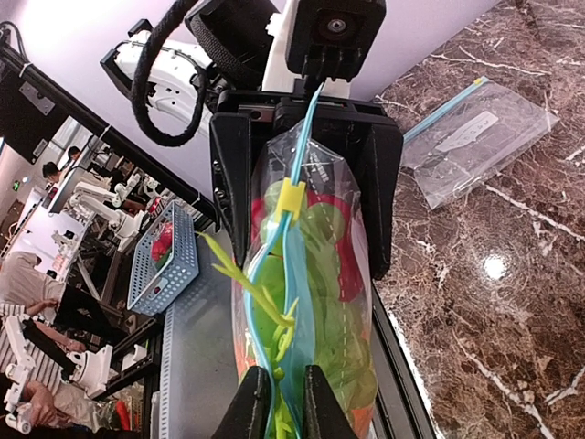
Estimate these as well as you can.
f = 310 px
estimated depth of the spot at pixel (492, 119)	0.373 m
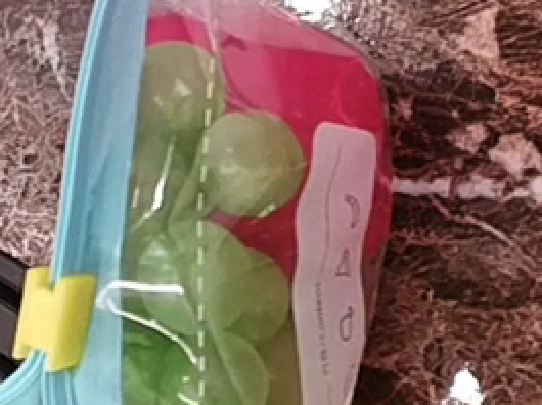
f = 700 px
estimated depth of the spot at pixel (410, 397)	0.194 m
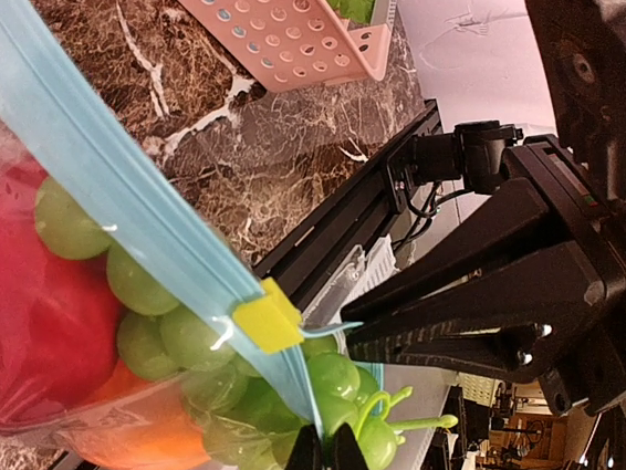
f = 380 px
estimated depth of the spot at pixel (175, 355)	0.087 m
